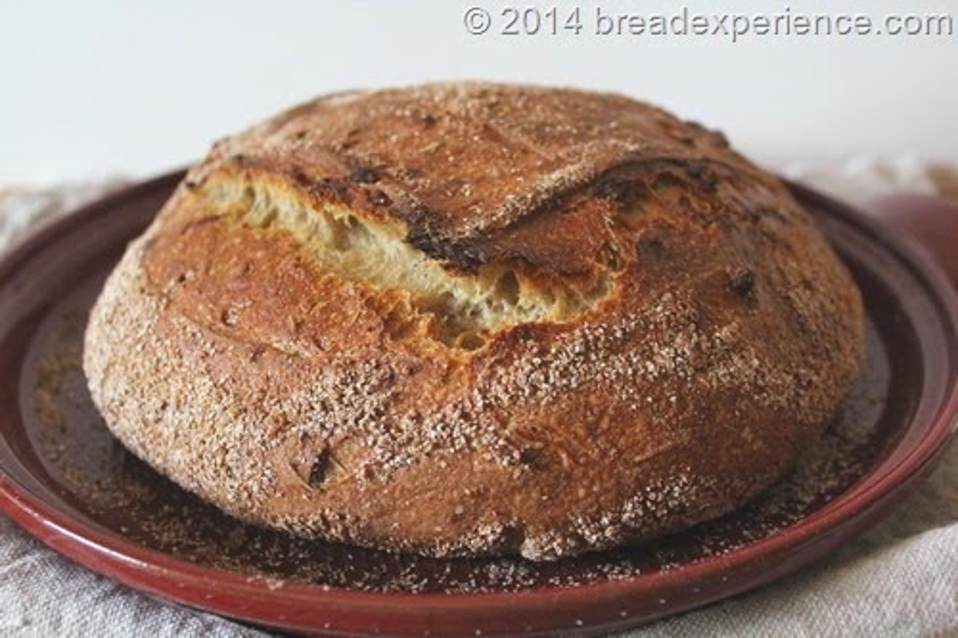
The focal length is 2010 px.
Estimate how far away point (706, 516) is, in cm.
60.1
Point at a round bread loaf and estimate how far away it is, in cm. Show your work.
Position in the image: (476, 326)
Opposite edges: (91, 326), (861, 320)
Size in pixels = sqrt((861 - 91)**2 + (326 - 320)**2) = 770 px
True size ~ 23.5 cm
Distance from the camera = focal length * true size / size in pixels = 2010 * 23.5 / 770 = 61.3 cm
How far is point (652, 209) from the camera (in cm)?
63.7
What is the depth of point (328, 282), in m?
0.620
